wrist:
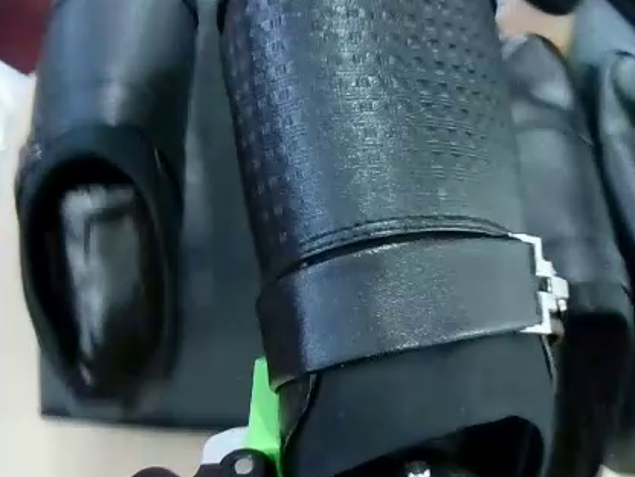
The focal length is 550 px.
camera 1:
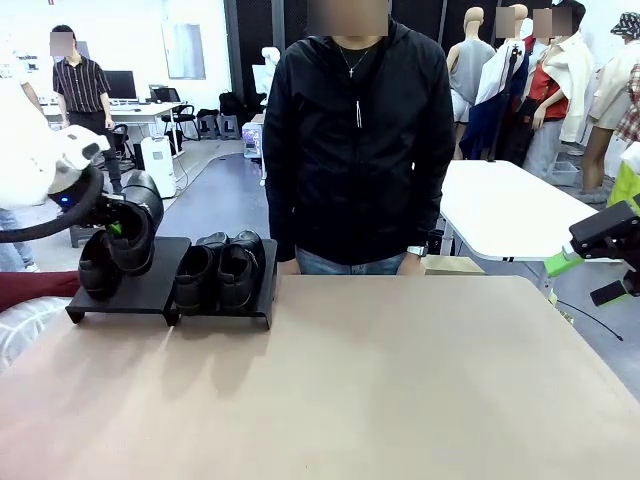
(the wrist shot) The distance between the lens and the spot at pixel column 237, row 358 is thirty-one centimetres.
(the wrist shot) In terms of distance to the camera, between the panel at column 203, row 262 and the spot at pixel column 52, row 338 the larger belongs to the panel at column 203, row 262.
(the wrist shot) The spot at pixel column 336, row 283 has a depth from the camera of ten centimetres.
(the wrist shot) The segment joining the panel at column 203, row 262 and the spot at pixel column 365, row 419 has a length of twenty-two centimetres.
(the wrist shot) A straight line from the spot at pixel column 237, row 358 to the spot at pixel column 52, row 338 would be eleven centimetres long.
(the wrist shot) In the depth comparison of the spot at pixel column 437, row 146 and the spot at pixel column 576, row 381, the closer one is the spot at pixel column 437, row 146.
